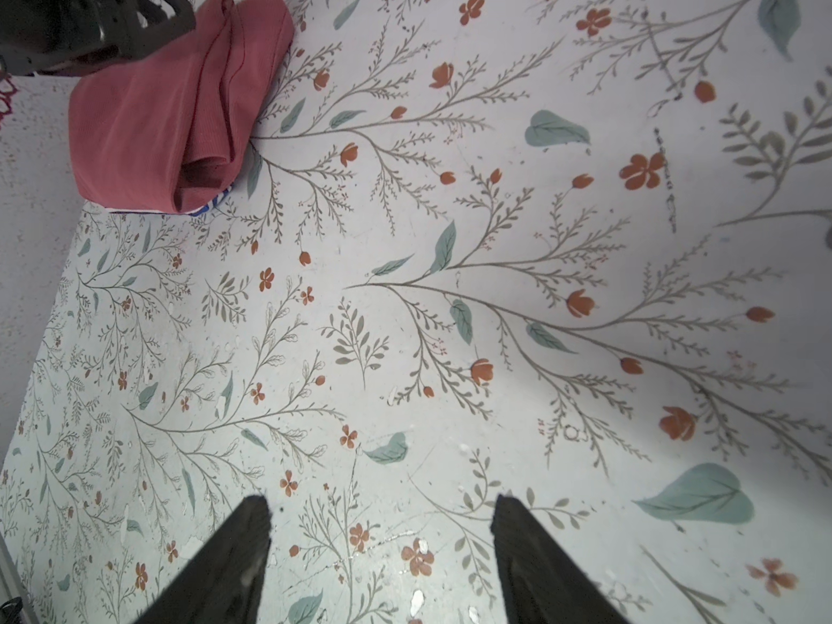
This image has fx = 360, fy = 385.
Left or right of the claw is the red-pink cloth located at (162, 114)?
left
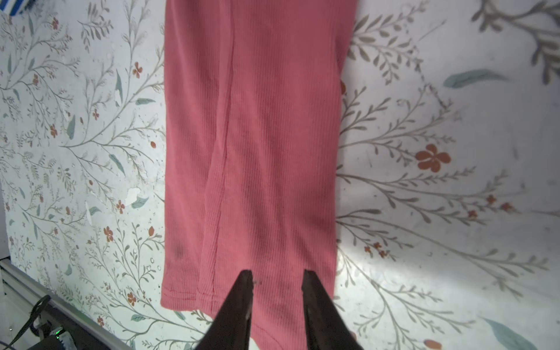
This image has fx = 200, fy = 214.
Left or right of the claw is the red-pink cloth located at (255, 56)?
left
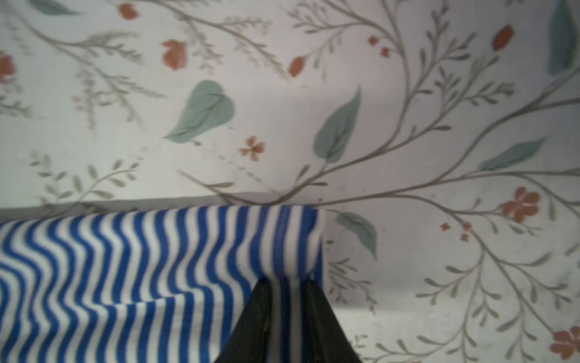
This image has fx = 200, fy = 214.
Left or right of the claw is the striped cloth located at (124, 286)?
left
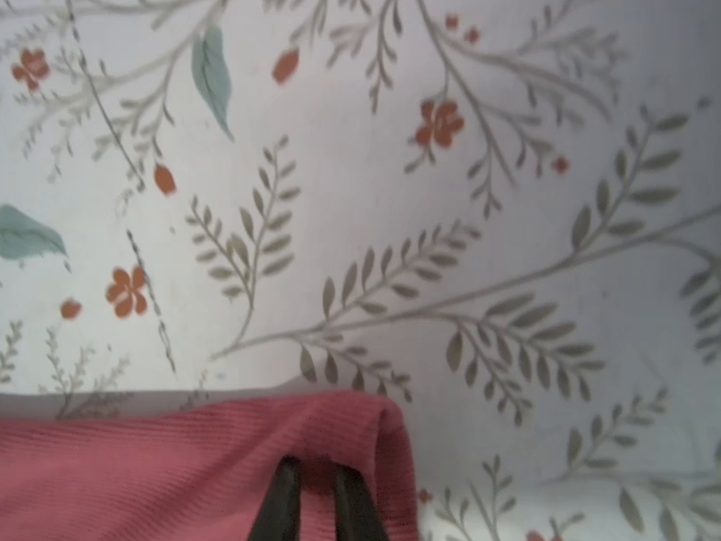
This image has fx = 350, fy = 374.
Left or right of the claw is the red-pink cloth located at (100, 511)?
left
